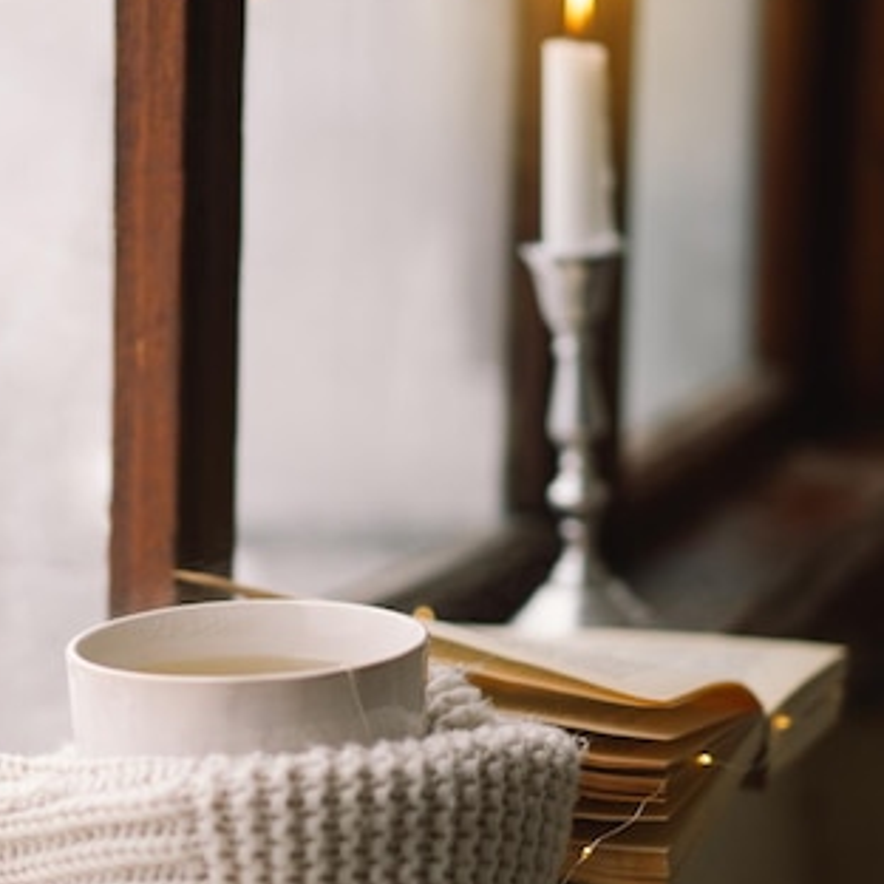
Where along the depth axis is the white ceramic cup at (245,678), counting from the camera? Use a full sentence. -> From where the picture was taken, the white ceramic cup at (245,678) is about 86.3 cm away.
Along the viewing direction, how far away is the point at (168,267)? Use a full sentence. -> The distance between the lens and the point at (168,267) is 104.7 cm.
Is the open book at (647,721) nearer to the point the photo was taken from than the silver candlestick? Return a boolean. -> True
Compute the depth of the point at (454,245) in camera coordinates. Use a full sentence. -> Looking through the camera, the point at (454,245) is about 143.6 cm away.
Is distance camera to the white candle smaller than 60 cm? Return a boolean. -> False
